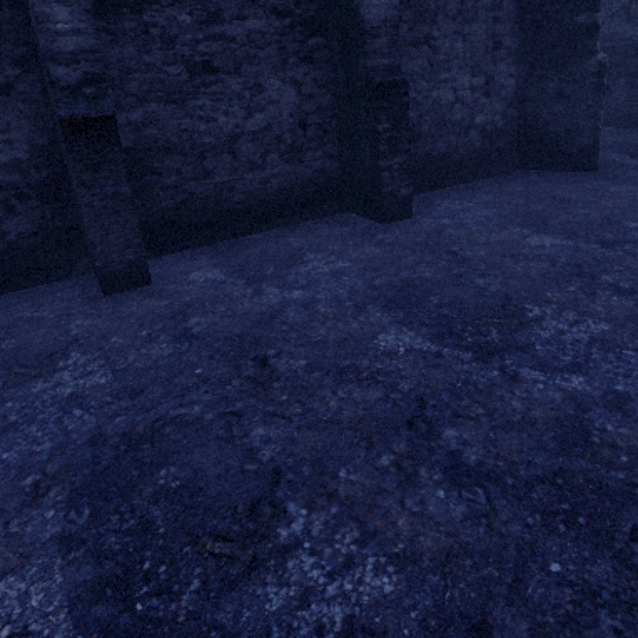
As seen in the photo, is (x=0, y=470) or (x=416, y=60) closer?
(x=0, y=470)

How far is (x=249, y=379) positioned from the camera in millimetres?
4902

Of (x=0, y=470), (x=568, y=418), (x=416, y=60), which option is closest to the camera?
(x=568, y=418)

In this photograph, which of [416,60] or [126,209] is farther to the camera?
[416,60]

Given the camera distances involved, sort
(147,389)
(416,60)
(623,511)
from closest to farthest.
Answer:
1. (623,511)
2. (147,389)
3. (416,60)

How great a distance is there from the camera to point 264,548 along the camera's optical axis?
3.29 meters

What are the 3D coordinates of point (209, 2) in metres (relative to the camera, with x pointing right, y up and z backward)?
(-1.58, 4.61, -7.30)

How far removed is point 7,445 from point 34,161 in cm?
427

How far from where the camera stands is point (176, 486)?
12.6 ft

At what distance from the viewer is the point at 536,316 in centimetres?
529

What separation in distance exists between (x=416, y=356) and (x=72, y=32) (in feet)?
17.3

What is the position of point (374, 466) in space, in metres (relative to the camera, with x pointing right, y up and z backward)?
(0.39, -0.96, -3.74)

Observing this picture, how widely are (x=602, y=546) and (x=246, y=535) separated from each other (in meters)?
1.99

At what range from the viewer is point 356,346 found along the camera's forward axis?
520 centimetres

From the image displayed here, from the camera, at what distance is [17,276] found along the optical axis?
7.60m

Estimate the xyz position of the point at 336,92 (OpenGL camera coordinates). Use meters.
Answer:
(0.31, 3.89, -8.67)

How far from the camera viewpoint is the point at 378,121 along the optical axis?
7878mm

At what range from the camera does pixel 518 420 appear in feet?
13.0

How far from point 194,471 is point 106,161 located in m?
4.26

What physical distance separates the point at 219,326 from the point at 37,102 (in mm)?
3997

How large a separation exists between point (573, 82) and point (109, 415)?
1024 centimetres

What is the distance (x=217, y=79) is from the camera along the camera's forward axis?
7759 mm

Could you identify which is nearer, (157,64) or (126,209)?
(126,209)
